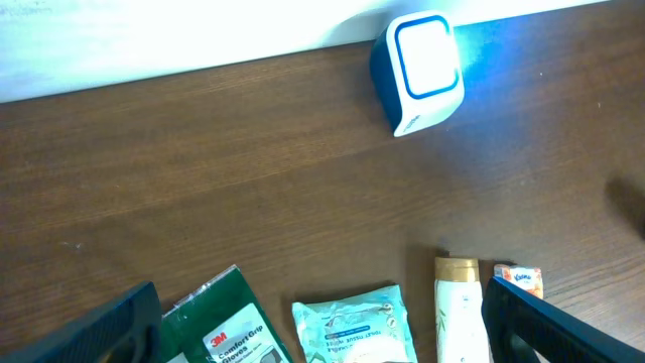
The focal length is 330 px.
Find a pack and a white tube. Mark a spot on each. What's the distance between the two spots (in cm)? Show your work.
Pack: at (353, 329), depth ≈ 34.0 cm
White tube: at (462, 338), depth ≈ 35.5 cm
Gap in the image plane ≈ 12.2 cm
Depth gap = 35.5 − 34.0 = 1.5 cm
Distance = √(gap in the image plane² + depth gap²) = √(12.2² + 1.5²) = 12.3 cm
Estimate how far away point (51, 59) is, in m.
0.314
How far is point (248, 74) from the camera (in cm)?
40.9
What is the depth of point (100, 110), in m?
0.366
